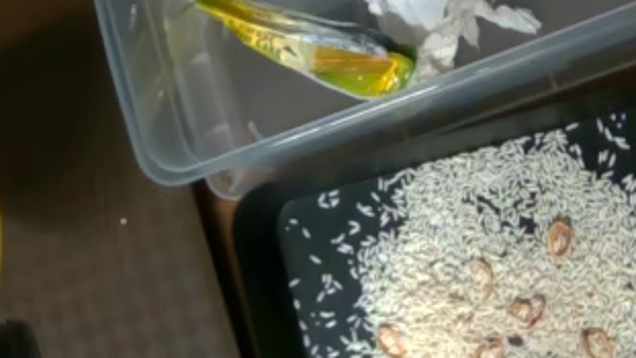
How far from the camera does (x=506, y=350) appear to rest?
350 millimetres

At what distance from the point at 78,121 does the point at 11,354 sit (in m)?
0.370

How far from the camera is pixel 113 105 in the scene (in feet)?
1.412

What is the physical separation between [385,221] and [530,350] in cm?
10.2

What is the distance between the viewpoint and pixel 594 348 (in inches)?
13.23

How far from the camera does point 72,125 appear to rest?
1.442 ft

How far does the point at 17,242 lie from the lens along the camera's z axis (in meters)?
0.451

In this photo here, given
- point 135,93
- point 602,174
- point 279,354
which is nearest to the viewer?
point 135,93

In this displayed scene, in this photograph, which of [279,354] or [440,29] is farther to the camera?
[279,354]

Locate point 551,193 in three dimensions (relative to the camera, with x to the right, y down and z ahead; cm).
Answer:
(12.3, 0.7, 34.4)

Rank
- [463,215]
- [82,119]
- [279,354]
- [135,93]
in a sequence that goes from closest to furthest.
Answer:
[135,93] → [463,215] → [279,354] → [82,119]

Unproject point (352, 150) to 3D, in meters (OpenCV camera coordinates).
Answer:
(0.020, -0.017, 0.377)

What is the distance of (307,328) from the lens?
1.268 ft

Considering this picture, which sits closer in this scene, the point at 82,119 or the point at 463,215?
the point at 463,215

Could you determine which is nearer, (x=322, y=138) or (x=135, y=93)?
(x=135, y=93)

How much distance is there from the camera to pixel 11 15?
0.458 m

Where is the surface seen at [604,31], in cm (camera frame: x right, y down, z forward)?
(13.6, -7.0, 30.3)

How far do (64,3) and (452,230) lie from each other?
0.965ft

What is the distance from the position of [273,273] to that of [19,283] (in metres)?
0.179

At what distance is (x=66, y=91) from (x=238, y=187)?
14.0 cm

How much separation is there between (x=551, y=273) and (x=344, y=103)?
14.6 centimetres

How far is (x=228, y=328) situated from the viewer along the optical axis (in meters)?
0.402

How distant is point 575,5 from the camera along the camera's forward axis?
0.342 metres
